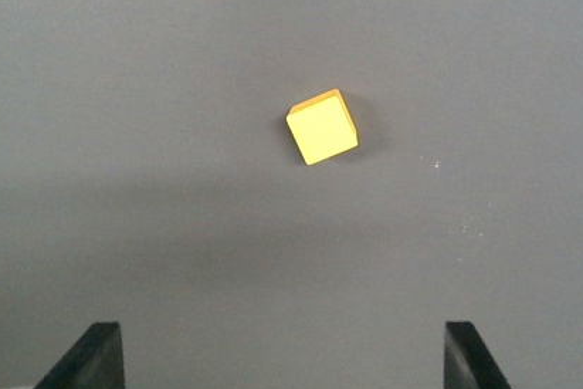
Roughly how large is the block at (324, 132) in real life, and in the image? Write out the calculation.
True size: about 5.9 cm
Edge pixels: (310, 98), (334, 157)
Size in the image = sqrt((334 - 310)^2 + (157 - 98)^2) = 64 px
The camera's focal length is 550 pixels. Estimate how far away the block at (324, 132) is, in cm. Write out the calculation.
Depth = focal length * true size / size in the image = 550 * 5.9 / 64 = 50.7 cm
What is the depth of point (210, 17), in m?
0.52
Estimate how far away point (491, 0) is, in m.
0.51
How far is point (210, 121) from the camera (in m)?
0.55
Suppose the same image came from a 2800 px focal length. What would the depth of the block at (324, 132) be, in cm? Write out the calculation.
Depth = focal length * true size / size in the image = 2800 * 5.9 / 64 = 258.1 cm
